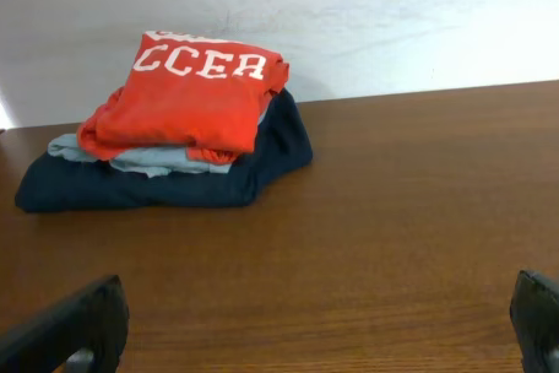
Query: If the navy garment at (66, 184) had to be moved to sit on the centre marker, should it go left or right?
Result: right
Query: Suppose another picture is butted against this photo's right edge. Is the orange-red T-shirt at (191, 101) nearer that shared border than the opposite edge?
Result: no
Query: Which side of the orange-red T-shirt at (191, 101) would you tap to send it away from the middle of the picture, left or right?
Result: right
Query: In an upside-down mirrored copy of this picture, flipped only top to bottom, which half holds the part of the navy garment at (66, 184): left or right?
Result: left
